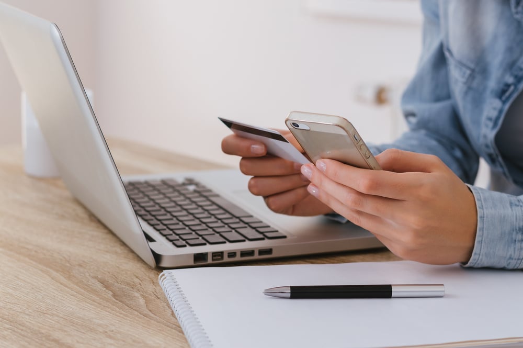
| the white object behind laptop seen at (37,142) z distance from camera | 105.6 cm. |
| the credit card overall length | 8.4 cm. |
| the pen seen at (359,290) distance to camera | 67.6 cm. |
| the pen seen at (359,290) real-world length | 12.8 cm. |
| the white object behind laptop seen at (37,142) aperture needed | 8.5 cm. |
